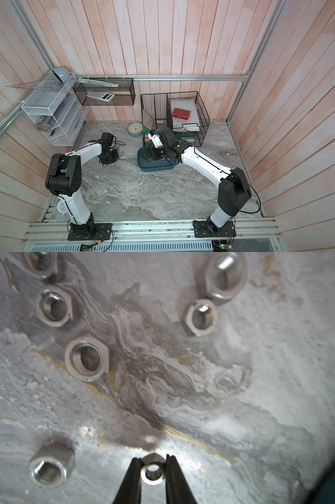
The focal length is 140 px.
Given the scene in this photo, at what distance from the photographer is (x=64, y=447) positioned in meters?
0.091

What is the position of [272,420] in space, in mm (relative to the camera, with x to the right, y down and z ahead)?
(83, 32, 122)

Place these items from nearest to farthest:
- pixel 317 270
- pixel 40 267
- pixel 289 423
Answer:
pixel 40 267 < pixel 317 270 < pixel 289 423

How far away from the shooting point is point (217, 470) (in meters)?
0.122

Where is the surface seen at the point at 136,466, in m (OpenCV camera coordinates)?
(-0.018, 0.047, 0.079)

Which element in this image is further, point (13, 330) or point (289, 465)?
point (289, 465)

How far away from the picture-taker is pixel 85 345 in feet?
0.239

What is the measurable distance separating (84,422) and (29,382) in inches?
1.59

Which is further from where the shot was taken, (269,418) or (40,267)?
(269,418)

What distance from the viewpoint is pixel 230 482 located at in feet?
0.420

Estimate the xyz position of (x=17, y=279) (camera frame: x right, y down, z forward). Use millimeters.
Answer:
(-80, -49, 69)

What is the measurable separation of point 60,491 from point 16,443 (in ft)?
0.151

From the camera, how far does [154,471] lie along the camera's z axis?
3.74 inches

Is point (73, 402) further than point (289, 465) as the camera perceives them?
No

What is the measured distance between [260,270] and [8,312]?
0.149m

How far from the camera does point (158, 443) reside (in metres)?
0.106

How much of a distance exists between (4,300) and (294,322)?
0.586ft

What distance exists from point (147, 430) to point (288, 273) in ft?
0.436

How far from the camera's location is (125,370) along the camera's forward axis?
9.0 centimetres

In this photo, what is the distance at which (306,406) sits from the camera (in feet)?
0.413

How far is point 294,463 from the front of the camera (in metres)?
0.137

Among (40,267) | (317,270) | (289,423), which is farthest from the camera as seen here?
(289,423)

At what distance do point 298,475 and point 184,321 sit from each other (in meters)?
0.168
